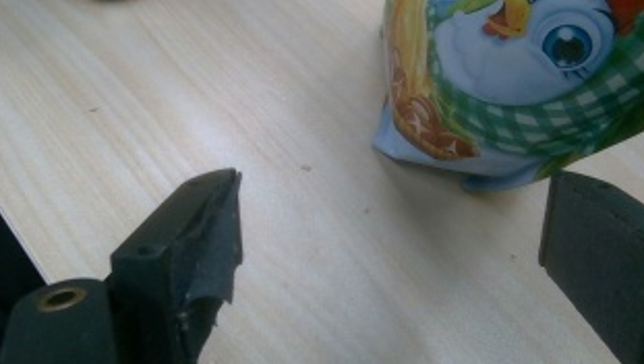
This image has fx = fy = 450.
Where in the image can you see a cartoon chicken?
(553, 42)

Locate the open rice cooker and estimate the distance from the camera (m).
Open rice cooker not visible.

How far from the camera would you say the point at (495, 156) is in m?
0.126

Is the point at (574, 325) in front of the point at (266, 21), as seen from the camera?
Yes.

